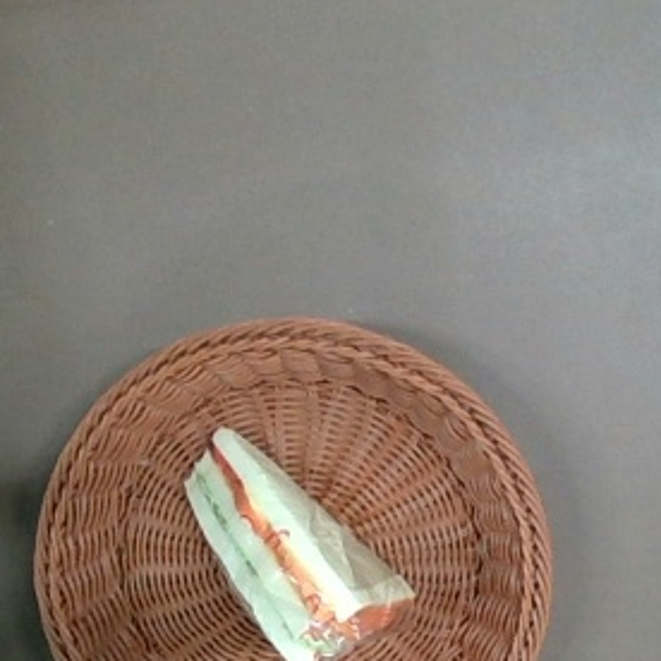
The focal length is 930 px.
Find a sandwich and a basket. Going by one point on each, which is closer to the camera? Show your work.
Sandwich: at (298, 547), depth ≈ 47.8 cm
Basket: at (101, 607), depth ≈ 55.7 cm
Comparison: 47.8 < 55.7
Answer: sandwich
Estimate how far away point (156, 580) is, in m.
0.57
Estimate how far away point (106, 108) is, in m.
0.53
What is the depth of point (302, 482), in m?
0.55
